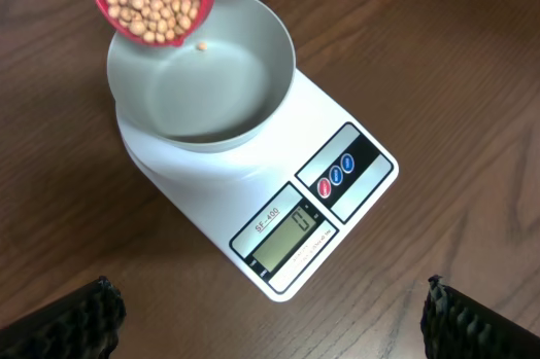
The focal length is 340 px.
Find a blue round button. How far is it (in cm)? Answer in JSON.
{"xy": [347, 164], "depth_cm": 27.3}
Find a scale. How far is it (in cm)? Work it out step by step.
Location: (276, 195)
Edges: (189, 218), (318, 89)
Size in the image = sqrt((318 - 189)**2 + (218 - 89)**2) = 182 px
Physical size ~ 15.0 cm
Distance from the camera = focal length * physical size / size in the image = 340 * 15.0 / 182 = 28.0 cm
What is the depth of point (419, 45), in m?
0.33
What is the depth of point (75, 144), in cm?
27.8
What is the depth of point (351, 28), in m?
0.33
